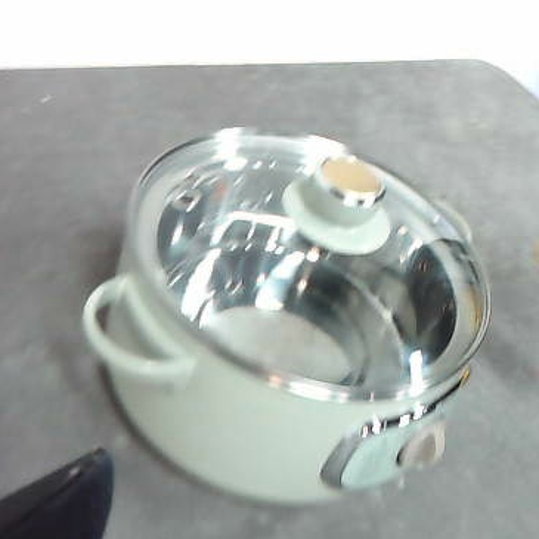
Distance from the fingertips to the lid near [290, 250]: 40 centimetres.
For the fingertips to be even with the pot near [296, 304], the arm must advance 41 centimetres.
To be in line with the pot near [296, 304], the fingertips should slide 4 centimetres to the left.
